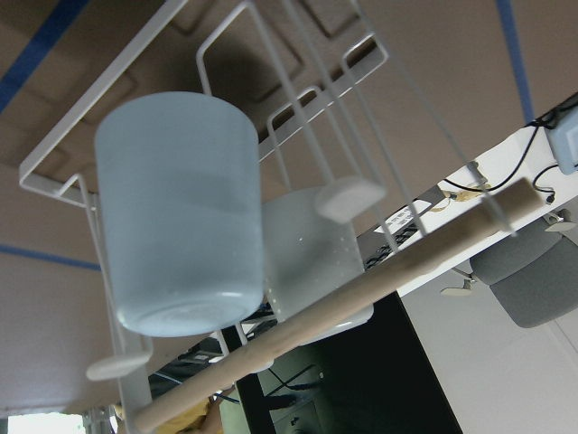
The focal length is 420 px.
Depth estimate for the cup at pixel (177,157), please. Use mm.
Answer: Approximately 162 millimeters
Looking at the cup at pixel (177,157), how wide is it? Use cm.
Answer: Approximately 6.4 centimeters
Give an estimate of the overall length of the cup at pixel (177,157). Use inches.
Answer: Approximately 4.2 inches
